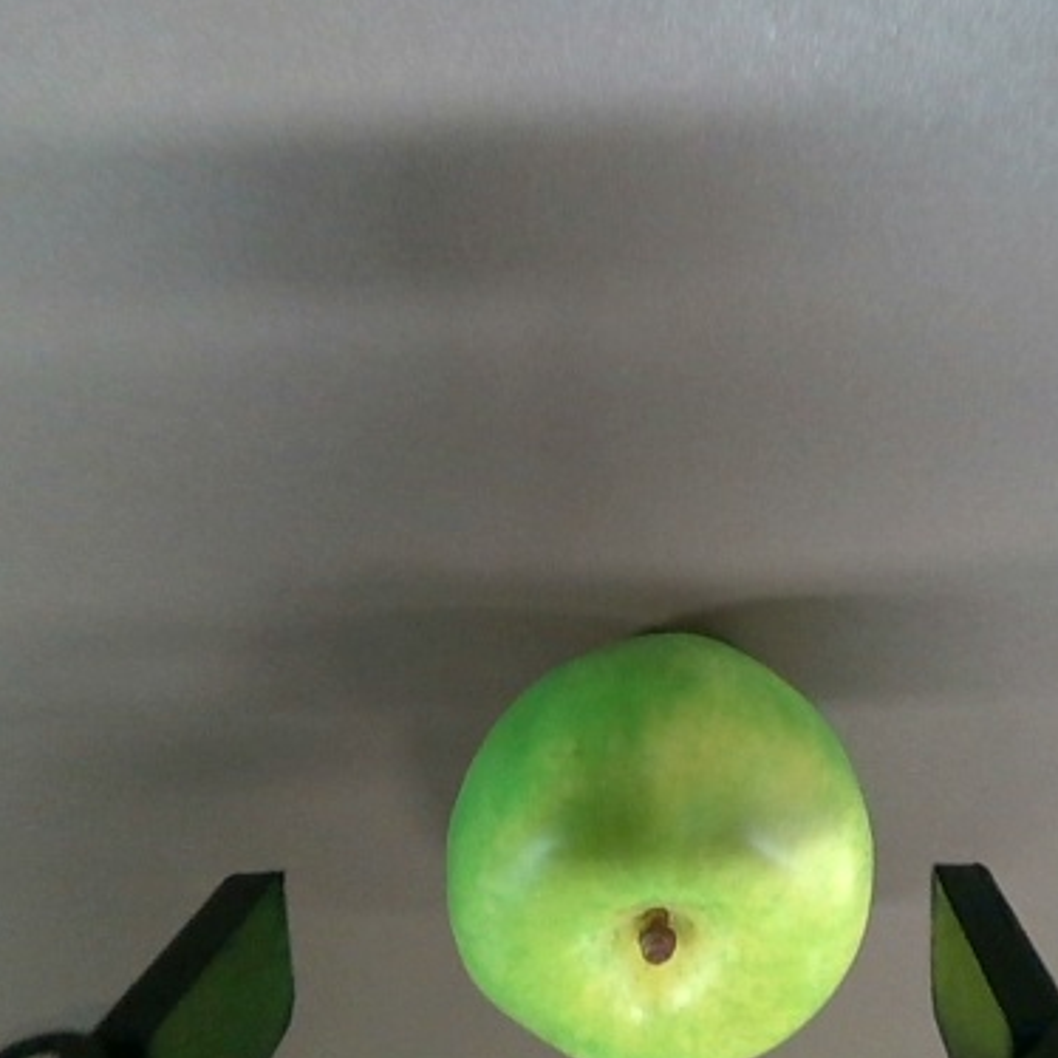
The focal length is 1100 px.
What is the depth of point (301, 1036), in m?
0.285
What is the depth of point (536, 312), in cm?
21.7
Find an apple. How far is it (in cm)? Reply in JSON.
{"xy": [657, 855], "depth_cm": 18.4}
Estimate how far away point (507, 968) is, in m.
0.192
